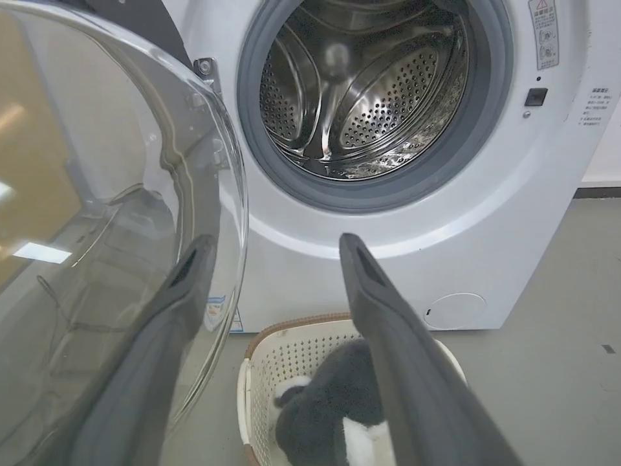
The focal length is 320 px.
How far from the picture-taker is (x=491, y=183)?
49.0 cm

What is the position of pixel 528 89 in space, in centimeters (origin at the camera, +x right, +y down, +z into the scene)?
(27.7, -18.3, 40.9)

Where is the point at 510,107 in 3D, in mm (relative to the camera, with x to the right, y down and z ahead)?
(262, -164, 423)

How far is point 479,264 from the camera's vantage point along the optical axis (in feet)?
1.871

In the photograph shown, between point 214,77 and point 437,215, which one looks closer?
point 214,77

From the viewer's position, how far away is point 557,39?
1.221 ft

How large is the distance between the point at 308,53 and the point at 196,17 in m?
0.415

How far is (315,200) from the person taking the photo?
19.72 inches

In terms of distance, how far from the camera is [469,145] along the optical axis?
453mm

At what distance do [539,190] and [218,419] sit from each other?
656 millimetres

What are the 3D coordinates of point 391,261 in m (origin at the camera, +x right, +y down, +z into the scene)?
(0.138, 0.048, 0.556)

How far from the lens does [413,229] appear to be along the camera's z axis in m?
0.538

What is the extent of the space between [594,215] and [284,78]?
108.5cm

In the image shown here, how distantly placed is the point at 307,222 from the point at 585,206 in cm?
110.8

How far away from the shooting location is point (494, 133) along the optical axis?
0.446 meters

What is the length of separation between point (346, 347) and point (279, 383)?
152mm

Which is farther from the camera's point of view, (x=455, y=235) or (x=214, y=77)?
(x=455, y=235)

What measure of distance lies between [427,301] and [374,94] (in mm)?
472

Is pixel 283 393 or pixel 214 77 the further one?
pixel 283 393

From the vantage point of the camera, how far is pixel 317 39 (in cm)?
69.2

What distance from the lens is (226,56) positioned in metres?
0.372
